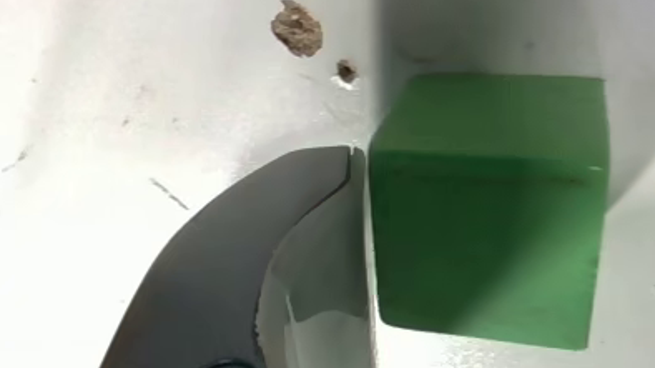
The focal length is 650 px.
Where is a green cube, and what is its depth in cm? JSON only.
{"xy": [489, 207], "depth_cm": 10.4}
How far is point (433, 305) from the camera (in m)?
0.115
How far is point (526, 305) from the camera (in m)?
0.110
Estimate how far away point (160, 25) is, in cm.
15.3
